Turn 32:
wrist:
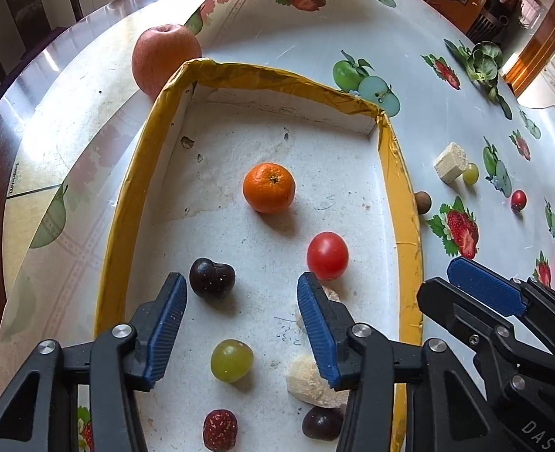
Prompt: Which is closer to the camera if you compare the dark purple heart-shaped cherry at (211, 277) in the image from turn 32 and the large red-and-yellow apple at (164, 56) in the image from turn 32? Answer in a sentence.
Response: Between the dark purple heart-shaped cherry at (211, 277) in the image from turn 32 and the large red-and-yellow apple at (164, 56) in the image from turn 32, the one that comes first in depth is the dark purple heart-shaped cherry.

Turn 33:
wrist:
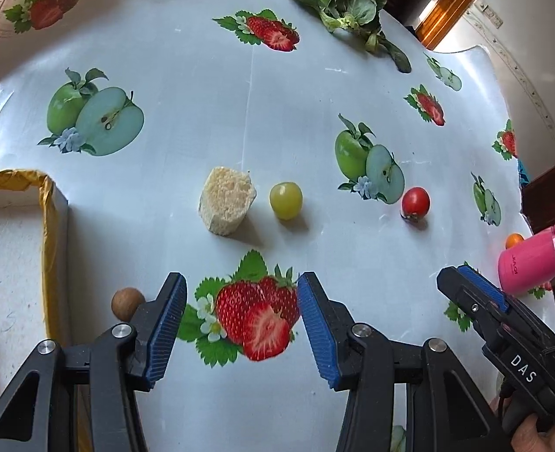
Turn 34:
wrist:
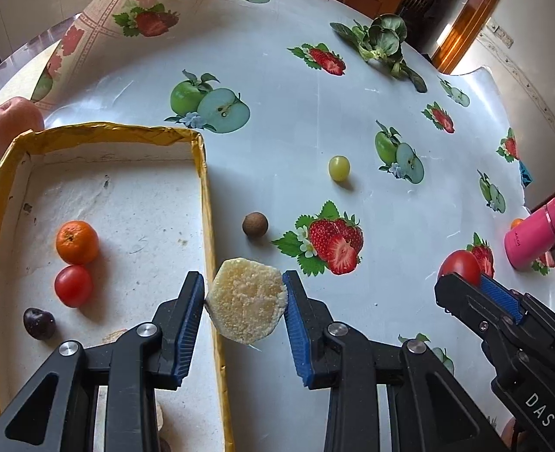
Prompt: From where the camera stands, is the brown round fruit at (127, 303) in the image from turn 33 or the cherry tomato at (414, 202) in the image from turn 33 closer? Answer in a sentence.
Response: From the camera's viewpoint, the closer of the brown round fruit at (127, 303) in the image from turn 33 and the cherry tomato at (414, 202) in the image from turn 33 is the brown round fruit.

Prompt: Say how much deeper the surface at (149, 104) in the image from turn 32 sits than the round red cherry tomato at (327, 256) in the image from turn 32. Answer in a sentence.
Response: How much farther the surface at (149, 104) in the image from turn 32 is than the round red cherry tomato at (327, 256) in the image from turn 32 from the camera: 4.2 cm.

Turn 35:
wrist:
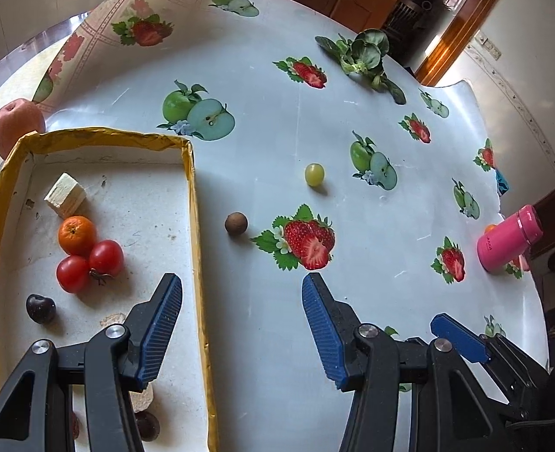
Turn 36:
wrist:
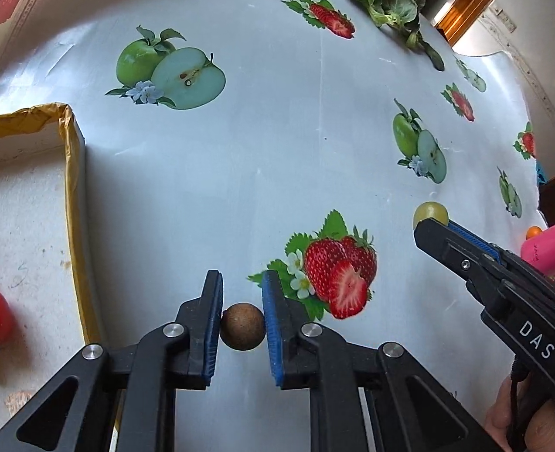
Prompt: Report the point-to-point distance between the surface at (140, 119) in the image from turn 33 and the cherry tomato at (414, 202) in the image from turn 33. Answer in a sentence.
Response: The 3D distance between the surface at (140, 119) in the image from turn 33 and the cherry tomato at (414, 202) in the image from turn 33 comes to 24.8 cm.

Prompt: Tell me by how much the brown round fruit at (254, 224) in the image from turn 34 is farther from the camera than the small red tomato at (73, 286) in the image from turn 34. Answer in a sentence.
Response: Taking the small red tomato at (73, 286) in the image from turn 34 as the reference, the brown round fruit at (254, 224) in the image from turn 34 is farther away by 7.1 cm.

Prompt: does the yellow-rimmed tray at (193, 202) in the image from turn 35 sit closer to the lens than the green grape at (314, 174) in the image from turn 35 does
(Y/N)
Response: Y

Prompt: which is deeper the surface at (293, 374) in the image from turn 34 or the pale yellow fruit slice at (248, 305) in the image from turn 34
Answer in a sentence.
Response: Seen from the camera, of the surface at (293, 374) in the image from turn 34 and the pale yellow fruit slice at (248, 305) in the image from turn 34 the further one is the surface at (293, 374) in the image from turn 34.

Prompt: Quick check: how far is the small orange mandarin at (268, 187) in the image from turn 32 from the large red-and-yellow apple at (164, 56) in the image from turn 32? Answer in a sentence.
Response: Between the small orange mandarin at (268, 187) in the image from turn 32 and the large red-and-yellow apple at (164, 56) in the image from turn 32, the distance is 14.3 cm.

